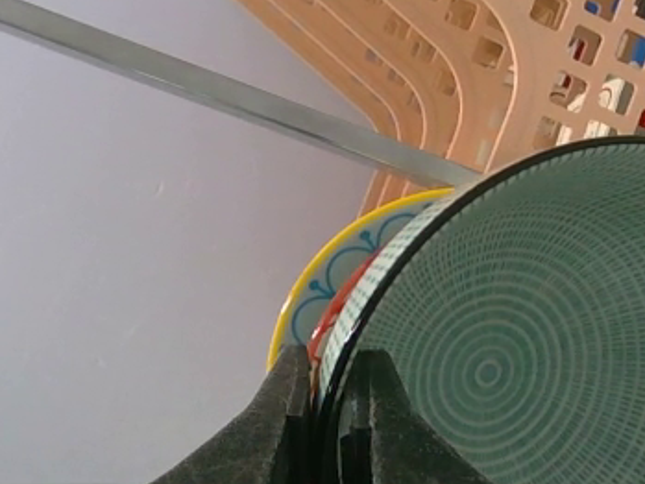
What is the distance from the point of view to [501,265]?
0.510 feet

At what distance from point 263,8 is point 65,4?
0.17 meters

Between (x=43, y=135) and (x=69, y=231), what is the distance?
0.270 feet

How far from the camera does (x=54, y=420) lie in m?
0.63

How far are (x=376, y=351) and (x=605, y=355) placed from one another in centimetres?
6.5

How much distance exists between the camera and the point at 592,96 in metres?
0.30

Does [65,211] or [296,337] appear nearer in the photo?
[296,337]

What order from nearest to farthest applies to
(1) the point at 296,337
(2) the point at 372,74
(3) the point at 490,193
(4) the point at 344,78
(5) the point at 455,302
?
(3) the point at 490,193
(5) the point at 455,302
(1) the point at 296,337
(2) the point at 372,74
(4) the point at 344,78

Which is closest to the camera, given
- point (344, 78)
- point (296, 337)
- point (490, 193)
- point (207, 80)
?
point (490, 193)

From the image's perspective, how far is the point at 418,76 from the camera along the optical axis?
457 millimetres

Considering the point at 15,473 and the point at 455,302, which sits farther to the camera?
the point at 15,473

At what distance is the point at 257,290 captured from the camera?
642 millimetres

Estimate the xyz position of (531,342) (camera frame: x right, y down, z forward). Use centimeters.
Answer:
(4.9, 2.4, 16.7)

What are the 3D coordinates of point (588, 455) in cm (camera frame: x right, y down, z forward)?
(6.5, 5.2, 17.0)

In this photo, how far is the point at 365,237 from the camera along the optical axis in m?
0.23

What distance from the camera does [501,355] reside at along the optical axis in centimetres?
16.6

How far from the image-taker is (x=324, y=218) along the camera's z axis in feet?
2.12

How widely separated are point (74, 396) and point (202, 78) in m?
0.45

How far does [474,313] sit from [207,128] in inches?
19.93

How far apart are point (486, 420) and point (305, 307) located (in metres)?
0.08

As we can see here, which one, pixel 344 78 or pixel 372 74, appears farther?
pixel 344 78

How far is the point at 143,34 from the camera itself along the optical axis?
0.63 metres

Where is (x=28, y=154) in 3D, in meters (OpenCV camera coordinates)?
(-0.243, -0.073, 0.623)
